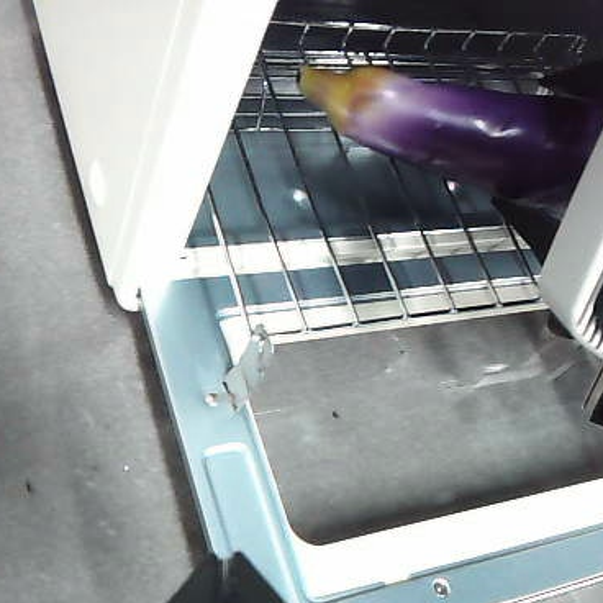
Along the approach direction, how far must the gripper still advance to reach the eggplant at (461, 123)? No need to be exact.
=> 178 mm.
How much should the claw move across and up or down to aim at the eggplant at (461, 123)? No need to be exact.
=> 82 mm right; 68 mm up.
